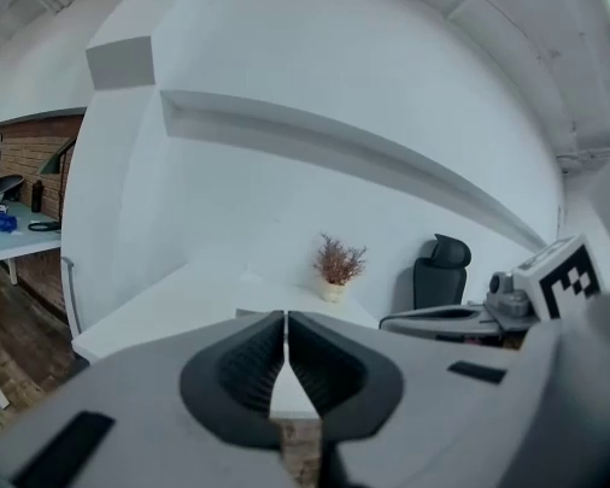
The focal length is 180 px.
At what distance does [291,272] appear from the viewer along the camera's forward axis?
2.777 feet

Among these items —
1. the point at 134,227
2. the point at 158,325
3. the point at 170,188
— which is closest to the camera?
the point at 158,325

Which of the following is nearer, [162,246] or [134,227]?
[134,227]

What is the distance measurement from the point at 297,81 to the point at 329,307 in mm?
923

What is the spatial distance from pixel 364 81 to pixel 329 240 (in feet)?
2.483

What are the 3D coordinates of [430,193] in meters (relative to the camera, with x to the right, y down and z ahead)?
(0.757, -0.283, 0.953)

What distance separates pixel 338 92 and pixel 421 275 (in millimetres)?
960

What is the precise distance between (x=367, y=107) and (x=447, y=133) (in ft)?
1.696

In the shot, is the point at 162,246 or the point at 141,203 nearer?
the point at 141,203

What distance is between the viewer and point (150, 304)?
1.281 feet

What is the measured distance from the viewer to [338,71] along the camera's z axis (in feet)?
1.902

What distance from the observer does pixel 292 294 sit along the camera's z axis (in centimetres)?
75.8

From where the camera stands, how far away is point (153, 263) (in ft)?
2.323

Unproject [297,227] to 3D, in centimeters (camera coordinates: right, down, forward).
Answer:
(-3.5, -7.6, 81.9)

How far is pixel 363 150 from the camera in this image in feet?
2.712

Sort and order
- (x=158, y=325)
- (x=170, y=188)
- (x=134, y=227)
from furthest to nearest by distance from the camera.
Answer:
1. (x=170, y=188)
2. (x=134, y=227)
3. (x=158, y=325)

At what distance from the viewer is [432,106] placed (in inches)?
27.36

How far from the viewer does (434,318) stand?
0.453ft

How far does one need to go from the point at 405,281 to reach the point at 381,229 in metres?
0.360

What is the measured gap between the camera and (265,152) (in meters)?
0.737

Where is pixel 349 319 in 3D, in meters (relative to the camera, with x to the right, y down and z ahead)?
(0.163, 0.281, 0.651)

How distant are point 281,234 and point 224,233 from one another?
25.5cm

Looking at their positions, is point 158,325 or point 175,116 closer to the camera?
point 158,325
